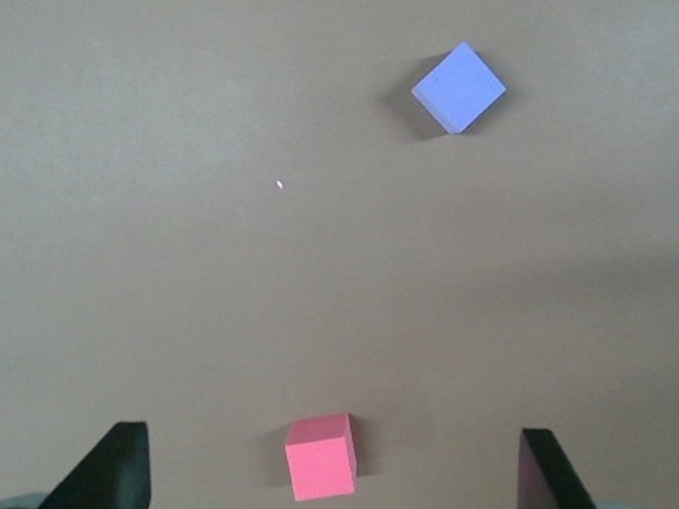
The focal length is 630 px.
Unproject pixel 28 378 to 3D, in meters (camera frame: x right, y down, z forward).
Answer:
(-0.332, 0.132, 0.694)

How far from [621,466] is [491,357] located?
0.193 m

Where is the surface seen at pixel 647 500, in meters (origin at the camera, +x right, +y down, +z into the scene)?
(0.342, 0.273, 0.688)

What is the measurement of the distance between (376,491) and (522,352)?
0.727 feet

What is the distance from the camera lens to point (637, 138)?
62.4 cm

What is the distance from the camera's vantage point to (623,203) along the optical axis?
0.636 m

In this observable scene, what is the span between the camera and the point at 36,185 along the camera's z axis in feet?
2.159

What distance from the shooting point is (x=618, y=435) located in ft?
2.223

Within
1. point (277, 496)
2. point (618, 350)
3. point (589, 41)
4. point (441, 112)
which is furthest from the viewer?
point (277, 496)

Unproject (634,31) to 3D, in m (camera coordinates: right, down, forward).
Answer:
(0.298, -0.225, 0.607)

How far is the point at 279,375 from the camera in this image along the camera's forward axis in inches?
26.84

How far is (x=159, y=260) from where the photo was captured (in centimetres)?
66.6

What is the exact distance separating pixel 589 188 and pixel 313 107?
0.296m

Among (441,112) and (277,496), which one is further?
(277,496)

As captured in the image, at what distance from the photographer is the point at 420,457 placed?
2.267 feet

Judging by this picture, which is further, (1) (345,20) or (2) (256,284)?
(2) (256,284)

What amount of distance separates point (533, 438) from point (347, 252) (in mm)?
515

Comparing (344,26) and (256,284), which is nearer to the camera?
(344,26)

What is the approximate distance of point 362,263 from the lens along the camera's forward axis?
657 mm

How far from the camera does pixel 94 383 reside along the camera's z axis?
692 mm

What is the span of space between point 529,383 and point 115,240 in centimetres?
46.2

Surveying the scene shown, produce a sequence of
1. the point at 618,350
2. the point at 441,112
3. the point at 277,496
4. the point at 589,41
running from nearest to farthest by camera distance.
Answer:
1. the point at 441,112
2. the point at 589,41
3. the point at 618,350
4. the point at 277,496

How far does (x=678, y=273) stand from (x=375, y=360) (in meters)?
0.335
